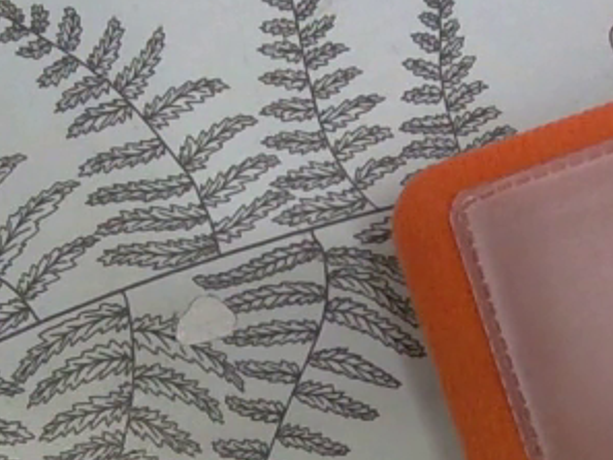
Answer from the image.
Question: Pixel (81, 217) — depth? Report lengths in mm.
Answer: roughly 105 mm

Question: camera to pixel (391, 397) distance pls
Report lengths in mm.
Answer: roughly 99 mm

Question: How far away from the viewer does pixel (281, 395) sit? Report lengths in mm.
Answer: roughly 99 mm

